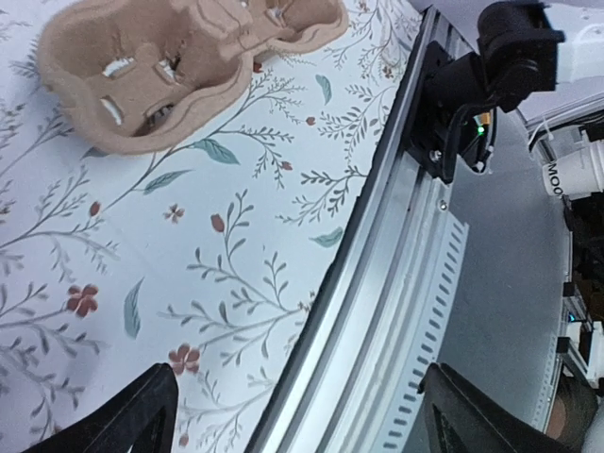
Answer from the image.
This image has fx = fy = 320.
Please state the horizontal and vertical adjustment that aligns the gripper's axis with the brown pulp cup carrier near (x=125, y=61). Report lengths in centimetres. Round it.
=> It's 11 centimetres left and 11 centimetres up.
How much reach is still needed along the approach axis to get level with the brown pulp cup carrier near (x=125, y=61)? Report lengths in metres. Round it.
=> 0.13 metres ahead.
